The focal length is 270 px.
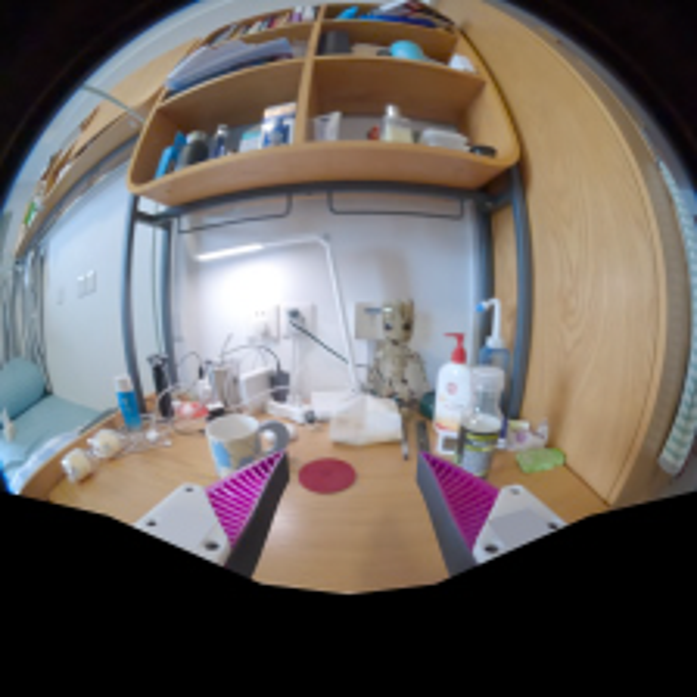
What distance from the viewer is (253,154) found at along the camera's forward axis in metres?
0.346

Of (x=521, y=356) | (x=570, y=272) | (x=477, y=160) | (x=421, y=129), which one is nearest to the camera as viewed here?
(x=570, y=272)

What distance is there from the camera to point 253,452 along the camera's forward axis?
0.356 m

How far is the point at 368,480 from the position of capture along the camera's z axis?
37.8 centimetres

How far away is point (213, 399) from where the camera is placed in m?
0.571

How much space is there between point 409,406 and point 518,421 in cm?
24.3

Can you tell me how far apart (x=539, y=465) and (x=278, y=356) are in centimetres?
63.8

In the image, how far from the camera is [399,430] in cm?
47.0

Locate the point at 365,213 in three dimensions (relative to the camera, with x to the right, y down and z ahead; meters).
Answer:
(0.031, -0.273, 0.508)

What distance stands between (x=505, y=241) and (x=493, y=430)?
18.82 inches

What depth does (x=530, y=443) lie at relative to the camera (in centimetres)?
39.4

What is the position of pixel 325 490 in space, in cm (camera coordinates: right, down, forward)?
(-3.6, 20.7, 35.4)

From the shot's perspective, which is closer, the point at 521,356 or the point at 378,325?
the point at 521,356

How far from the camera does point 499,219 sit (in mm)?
535

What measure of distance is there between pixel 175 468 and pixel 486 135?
36.38 inches

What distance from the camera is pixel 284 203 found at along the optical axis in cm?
61.3

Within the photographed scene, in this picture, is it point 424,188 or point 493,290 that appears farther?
point 493,290

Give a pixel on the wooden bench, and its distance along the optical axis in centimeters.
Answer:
[350,514], 30.6 centimeters

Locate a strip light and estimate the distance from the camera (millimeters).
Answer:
(231, 253), 636 millimeters
